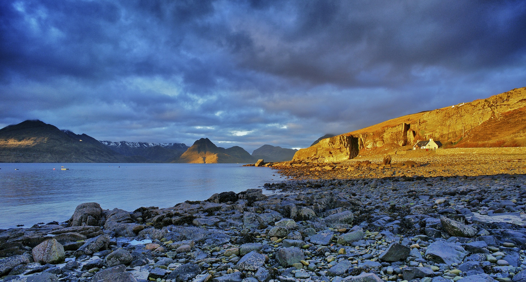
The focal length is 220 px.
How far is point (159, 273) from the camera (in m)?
4.074
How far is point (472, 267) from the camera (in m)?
3.184
